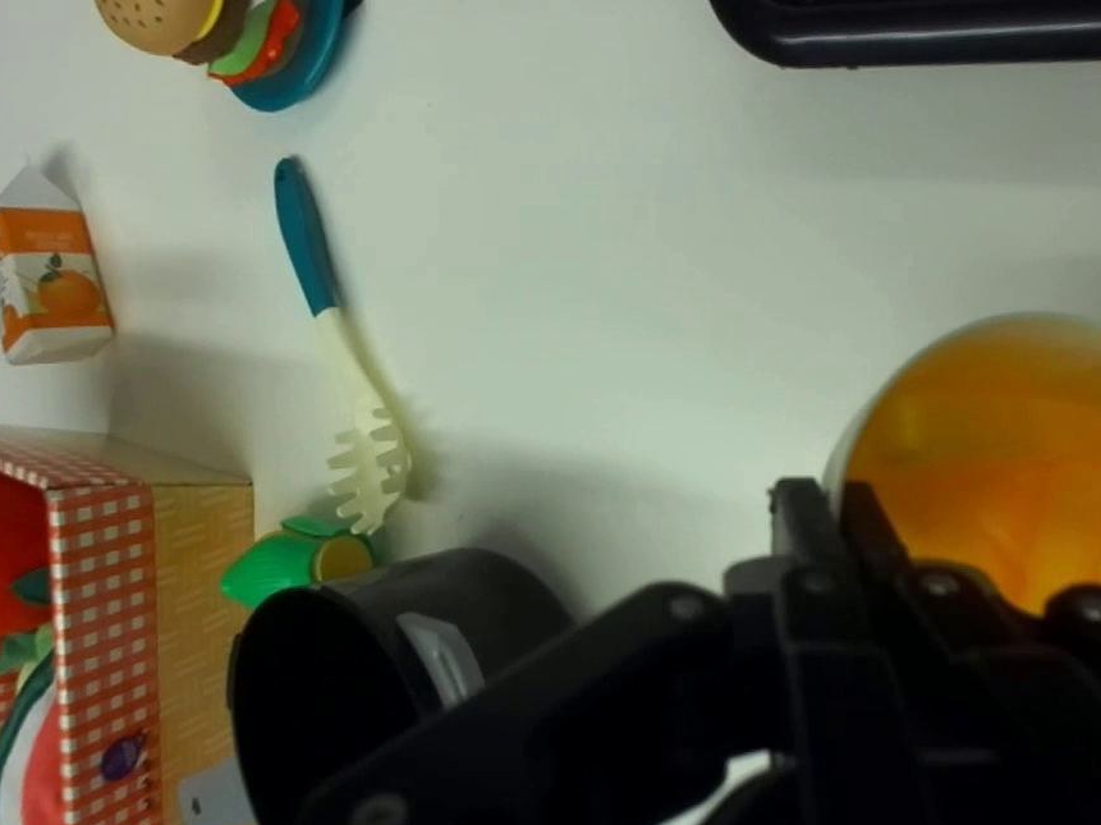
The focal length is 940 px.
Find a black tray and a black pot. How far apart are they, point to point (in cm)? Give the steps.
Black tray: at (815, 12), depth ≈ 23.6 cm
Black pot: at (326, 702), depth ≈ 35.0 cm
Gap across the image ≈ 26.3 cm
Depth gap = 35.0 − 23.6 = 11.4 cm
Straight-line distance = √(gap across the image² + depth gap²) = √(26.3² + 11.4²) = 28.7 cm
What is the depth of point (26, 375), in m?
0.59
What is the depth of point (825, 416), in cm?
28.1
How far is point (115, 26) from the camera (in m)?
0.36
